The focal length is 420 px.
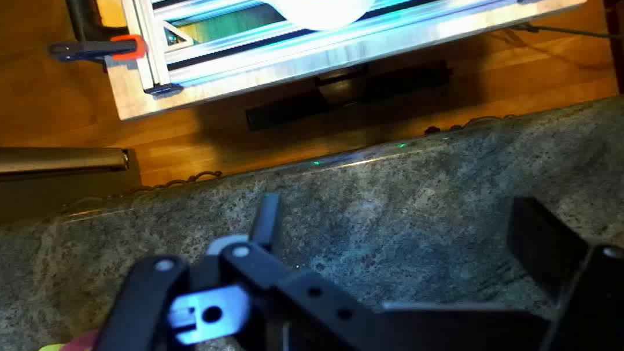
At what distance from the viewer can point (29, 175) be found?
1027 millimetres

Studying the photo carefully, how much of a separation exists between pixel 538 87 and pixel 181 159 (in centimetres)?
121.6

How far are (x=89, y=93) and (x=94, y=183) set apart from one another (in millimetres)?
430

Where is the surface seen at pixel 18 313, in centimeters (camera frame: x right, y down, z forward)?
(-38.1, 18.0, 55.7)

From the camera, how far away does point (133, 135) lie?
1.511 meters

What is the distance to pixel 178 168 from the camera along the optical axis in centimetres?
150.3

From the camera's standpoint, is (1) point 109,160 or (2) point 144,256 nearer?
(2) point 144,256

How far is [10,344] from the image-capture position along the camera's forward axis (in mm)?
561

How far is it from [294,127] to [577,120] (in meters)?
1.035

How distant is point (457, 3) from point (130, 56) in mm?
404

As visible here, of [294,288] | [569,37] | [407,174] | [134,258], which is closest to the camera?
[294,288]

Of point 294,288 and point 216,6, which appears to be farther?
point 216,6

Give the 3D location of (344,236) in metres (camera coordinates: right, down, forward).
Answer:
(0.039, 0.073, 0.509)

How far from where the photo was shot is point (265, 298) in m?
0.096

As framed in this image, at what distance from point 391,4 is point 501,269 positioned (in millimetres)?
338

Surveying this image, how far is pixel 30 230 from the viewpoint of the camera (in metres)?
0.548

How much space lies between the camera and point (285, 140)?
4.752 feet

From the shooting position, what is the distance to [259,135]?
4.781ft

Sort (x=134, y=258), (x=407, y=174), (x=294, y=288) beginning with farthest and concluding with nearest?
(x=134, y=258) > (x=407, y=174) > (x=294, y=288)

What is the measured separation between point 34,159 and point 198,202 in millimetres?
744

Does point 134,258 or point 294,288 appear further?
point 134,258

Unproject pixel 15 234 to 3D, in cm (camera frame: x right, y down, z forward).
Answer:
(-38.2, 7.6, 55.0)

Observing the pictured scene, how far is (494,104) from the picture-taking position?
1373 mm
